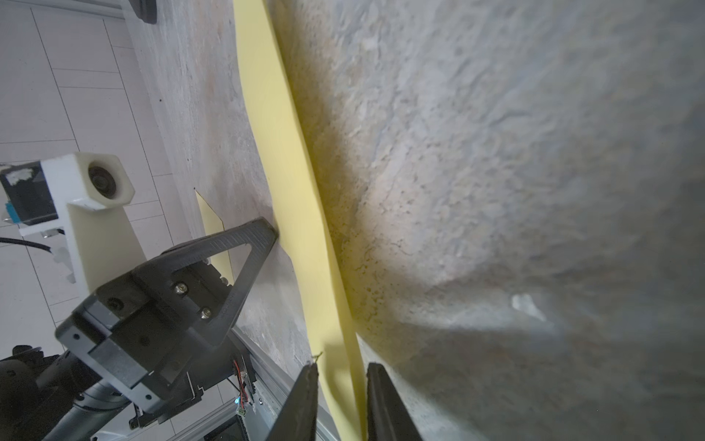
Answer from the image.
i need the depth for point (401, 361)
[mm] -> 99 mm.
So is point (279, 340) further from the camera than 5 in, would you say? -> Yes.
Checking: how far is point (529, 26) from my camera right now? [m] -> 0.046 m.
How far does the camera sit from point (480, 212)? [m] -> 0.061 m.
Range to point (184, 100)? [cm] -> 26.4 cm.
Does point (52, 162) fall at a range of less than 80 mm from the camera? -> No.
